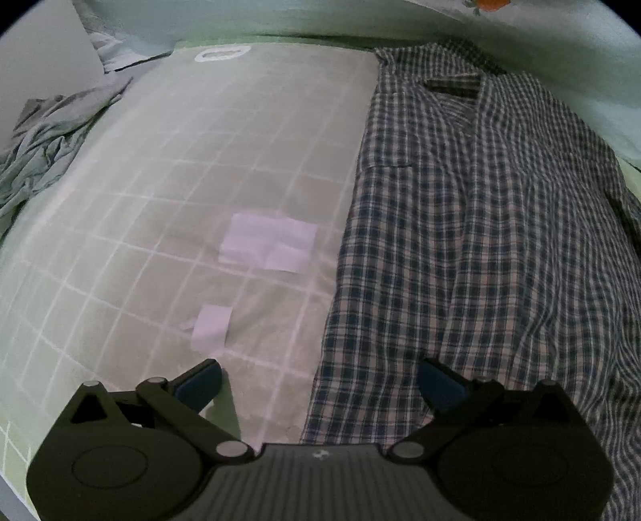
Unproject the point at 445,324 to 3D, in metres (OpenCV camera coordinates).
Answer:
(0.067, 0.015, 0.150)

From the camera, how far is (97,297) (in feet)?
0.56

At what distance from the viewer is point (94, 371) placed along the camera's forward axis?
14.8 centimetres

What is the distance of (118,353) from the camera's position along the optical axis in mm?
155

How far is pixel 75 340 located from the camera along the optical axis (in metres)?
0.16

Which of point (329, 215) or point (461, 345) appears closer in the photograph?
point (461, 345)

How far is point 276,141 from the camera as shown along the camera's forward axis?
9.25 inches

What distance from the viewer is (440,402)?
0.11m

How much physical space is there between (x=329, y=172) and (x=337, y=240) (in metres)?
0.07

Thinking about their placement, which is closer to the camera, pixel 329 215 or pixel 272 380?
pixel 272 380

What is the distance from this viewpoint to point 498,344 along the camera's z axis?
131 mm

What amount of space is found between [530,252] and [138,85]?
56.2cm

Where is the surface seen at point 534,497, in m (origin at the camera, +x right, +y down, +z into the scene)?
(0.041, 0.039, 0.037)

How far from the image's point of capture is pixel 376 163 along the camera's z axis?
0.20 m

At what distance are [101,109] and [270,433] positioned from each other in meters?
0.52

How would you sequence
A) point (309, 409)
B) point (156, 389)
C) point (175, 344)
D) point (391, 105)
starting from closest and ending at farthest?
point (156, 389), point (309, 409), point (175, 344), point (391, 105)

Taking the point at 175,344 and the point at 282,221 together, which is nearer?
the point at 175,344

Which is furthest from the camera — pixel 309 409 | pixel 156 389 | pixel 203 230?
pixel 203 230

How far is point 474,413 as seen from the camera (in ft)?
0.24

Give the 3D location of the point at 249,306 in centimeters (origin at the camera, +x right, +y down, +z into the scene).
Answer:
(-4.0, 0.6, 16.9)

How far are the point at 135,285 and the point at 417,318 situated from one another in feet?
0.58

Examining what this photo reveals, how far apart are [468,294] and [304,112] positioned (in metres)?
0.23

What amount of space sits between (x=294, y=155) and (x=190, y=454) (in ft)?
0.74
